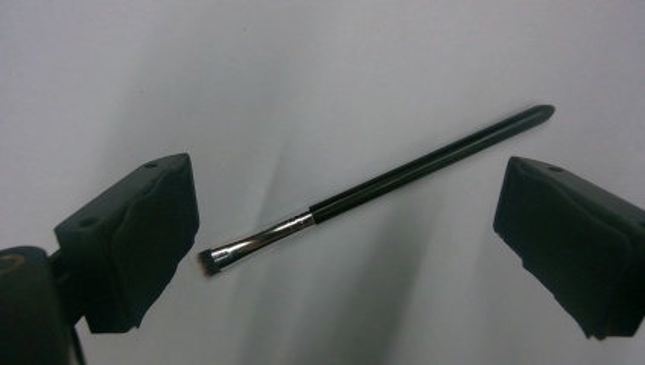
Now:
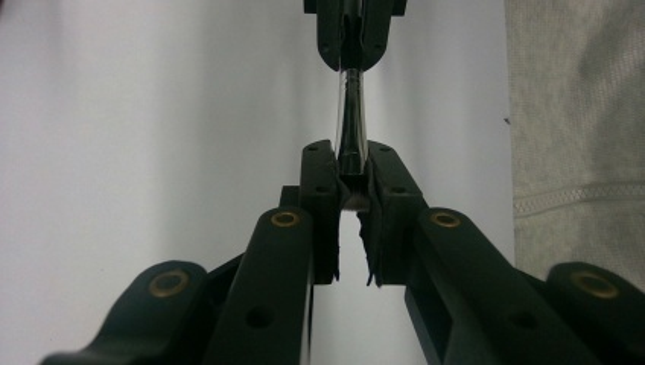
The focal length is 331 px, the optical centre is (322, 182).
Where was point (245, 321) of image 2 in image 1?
on the gripper
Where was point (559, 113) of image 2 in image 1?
out of view
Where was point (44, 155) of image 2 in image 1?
out of view
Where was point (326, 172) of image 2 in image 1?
on the gripper
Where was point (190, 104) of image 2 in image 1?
out of view
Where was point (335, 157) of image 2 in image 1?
moved
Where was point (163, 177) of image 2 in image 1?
out of view
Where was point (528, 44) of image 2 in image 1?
out of view
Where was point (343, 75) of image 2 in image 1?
moved
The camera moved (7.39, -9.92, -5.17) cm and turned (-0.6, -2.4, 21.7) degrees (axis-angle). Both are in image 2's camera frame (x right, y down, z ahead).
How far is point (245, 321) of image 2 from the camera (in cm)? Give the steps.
Match in image 1: it moves with the camera, so can't triangulate
Estimated depth ~ 5.2 cm
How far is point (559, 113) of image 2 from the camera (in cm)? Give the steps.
Match in image 1: out of view, so can't triangulate
Estimated depth ~ 20.0 cm
